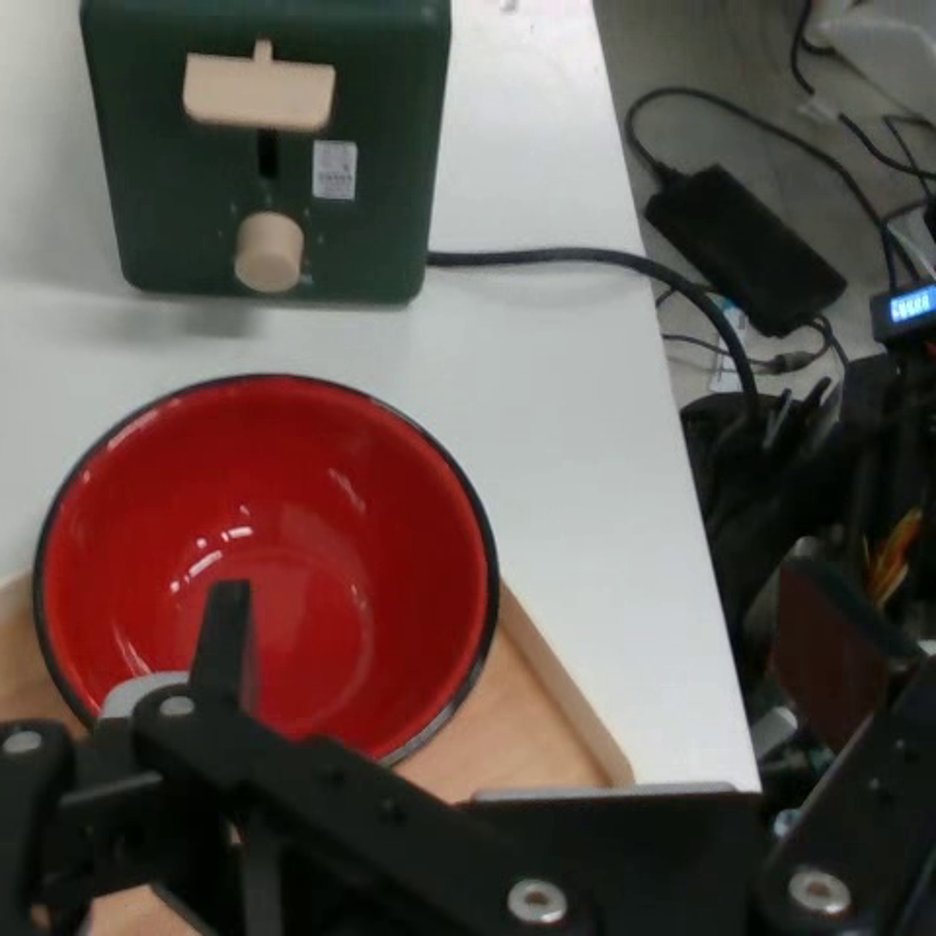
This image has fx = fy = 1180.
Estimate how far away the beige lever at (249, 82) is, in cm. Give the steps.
Physical span ≈ 4.9 cm
Edge pixels: (184, 78), (332, 89)
Apparent span = √((332 - 184)² + (89 - 78)²) = 148 px
Distance from the camera = focal length · physical span / apparent span = 1180 · 4.9 / 148 = 39.1 cm
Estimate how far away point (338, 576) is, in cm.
45.0
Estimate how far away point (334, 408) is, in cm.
43.1
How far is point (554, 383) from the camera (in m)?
0.516
